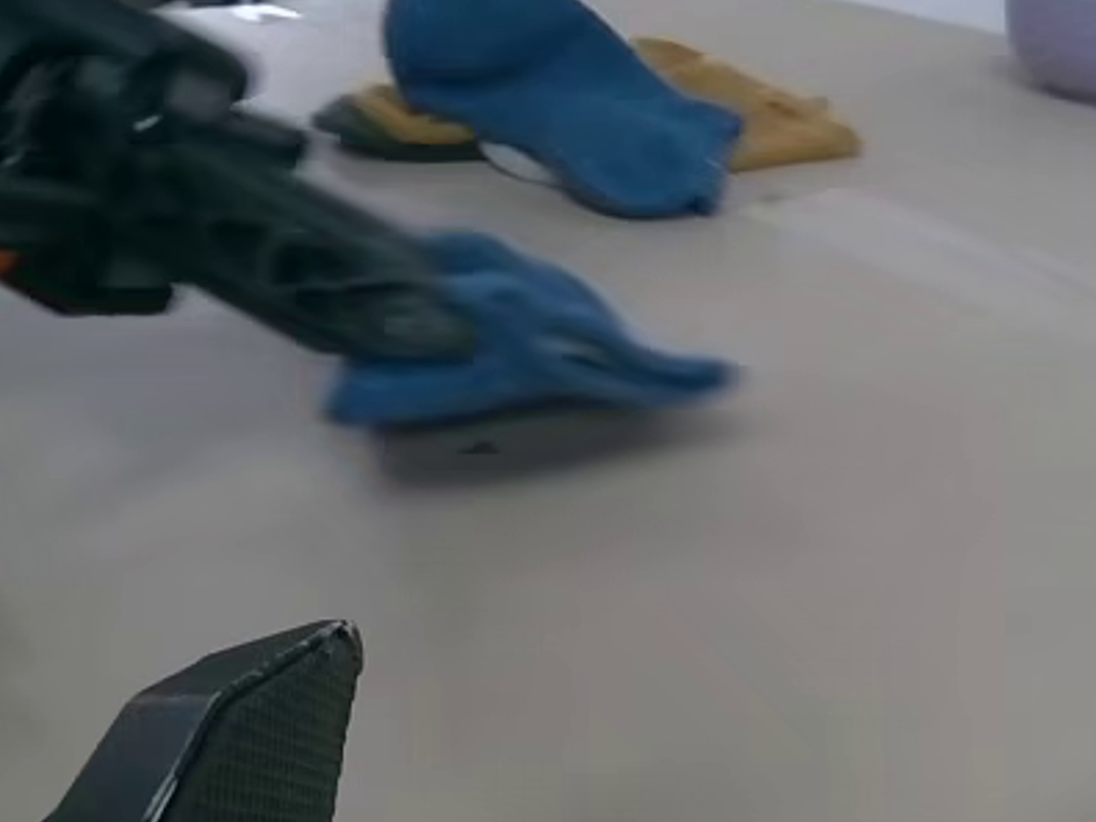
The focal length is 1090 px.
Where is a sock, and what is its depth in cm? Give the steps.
Position in the image: (494, 51)
Opposite edges: (524, 153), (599, 21)
Span in the image = √((599 − 524)² + (153 − 21)²) = 152 px
True span ≈ 6.2 cm
Depth = focal length × true span / span in the image = 1090 × 6.2 / 152 = 44.5 cm
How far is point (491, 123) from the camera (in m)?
0.43
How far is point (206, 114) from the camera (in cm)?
21.5
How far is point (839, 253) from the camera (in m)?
0.37
